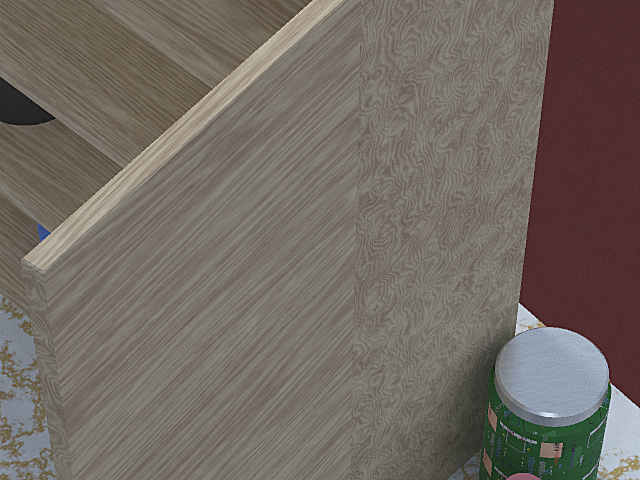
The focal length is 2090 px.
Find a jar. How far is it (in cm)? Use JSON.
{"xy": [546, 407], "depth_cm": 145.1}
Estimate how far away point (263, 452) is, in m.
1.282
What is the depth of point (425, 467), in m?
1.538
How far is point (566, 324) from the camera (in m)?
2.593
